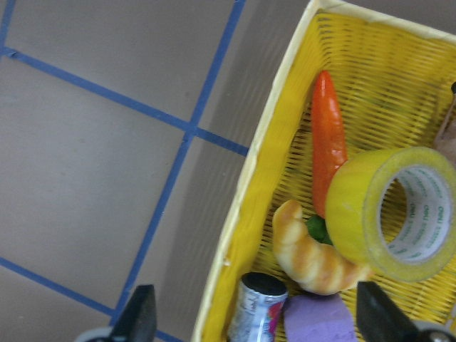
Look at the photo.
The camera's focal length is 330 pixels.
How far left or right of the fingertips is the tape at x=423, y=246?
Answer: right by 16.1 centimeters
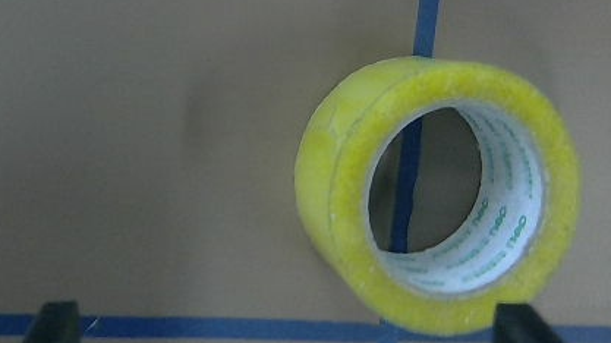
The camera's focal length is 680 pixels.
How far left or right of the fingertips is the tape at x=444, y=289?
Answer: right by 7.7 centimeters
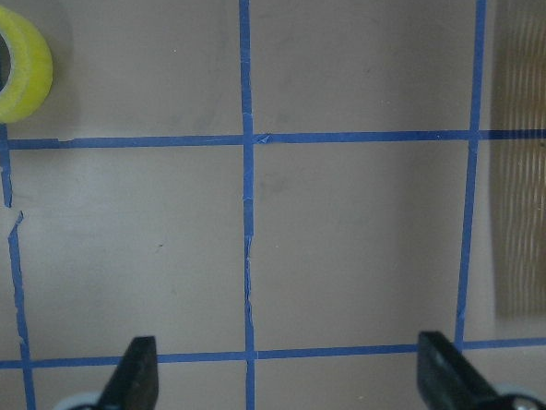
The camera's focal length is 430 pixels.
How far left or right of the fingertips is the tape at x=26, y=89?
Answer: left by 21.1 centimeters
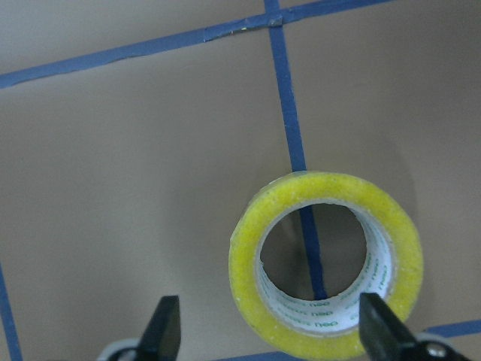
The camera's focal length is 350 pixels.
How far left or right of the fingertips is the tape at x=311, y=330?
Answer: right by 3.0 centimeters
